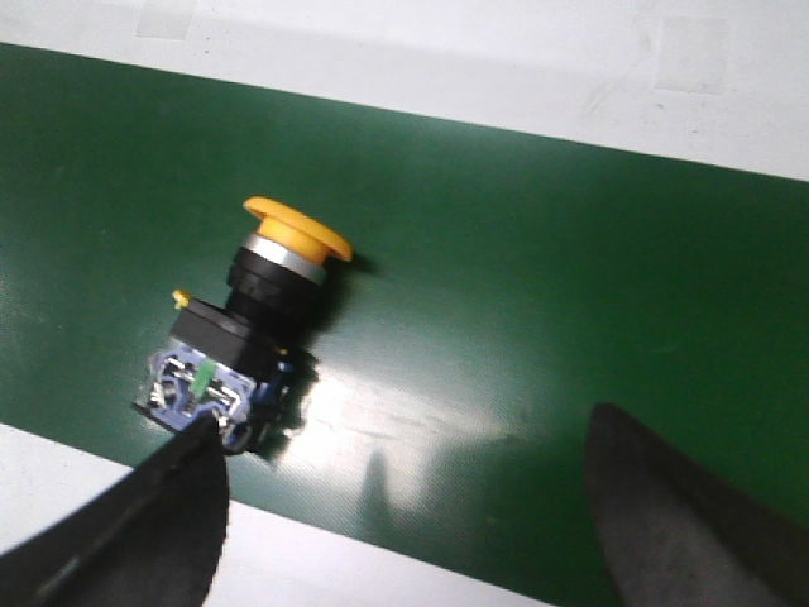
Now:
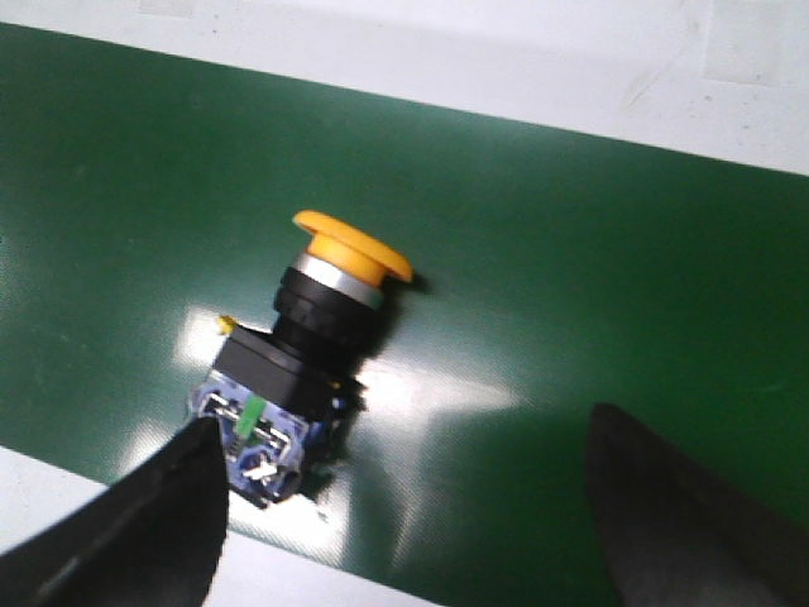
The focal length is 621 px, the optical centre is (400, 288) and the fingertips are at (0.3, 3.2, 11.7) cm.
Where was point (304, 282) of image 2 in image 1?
[253, 259]
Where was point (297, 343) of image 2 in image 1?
[246, 313]
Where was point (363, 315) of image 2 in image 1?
[307, 289]
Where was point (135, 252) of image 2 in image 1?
[107, 242]
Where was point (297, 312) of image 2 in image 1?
[246, 285]
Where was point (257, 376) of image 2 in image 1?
[209, 341]
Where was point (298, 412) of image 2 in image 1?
[247, 373]
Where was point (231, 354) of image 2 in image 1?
[187, 323]
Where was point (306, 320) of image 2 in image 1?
[254, 292]
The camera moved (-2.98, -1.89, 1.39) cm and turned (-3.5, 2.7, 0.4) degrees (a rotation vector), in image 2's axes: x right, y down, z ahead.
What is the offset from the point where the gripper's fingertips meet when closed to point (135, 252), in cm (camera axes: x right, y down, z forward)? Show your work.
Match in image 1: (107, 242)
Lens distortion: small
Without the rotation = (107, 242) rotated by (3.5, -2.7, -0.4) degrees = (68, 204)
Shift in x = 68 - 135 = -67 px
Pixels from centre = 68 - 400 = -332 px
Depth = (focal length * move right - pixels from centre * move ahead) / shift = (621 * (-2.98) - (-332) * 1.39) / (-67) = (-1850.58 - (-461.48)) / (-67) = -1389.1 / (-67) = 20.7 cm
Right of the camera = (x - centre x) * depth / focal length = (135 - 400) * 20.7 / 621 = -8.8 cm
Down from the camera = (y - centre y) * depth / focal length = (252 - 288) * 20.7 / 621 = -1.2 cm
Offset = (right, down, depth) - fingertips = (-8.8, -1.2, 20.7) - (0.3, 3.2, 11.7) = (-9.1, -4.4, 9.0) cm
Between the fingers? no
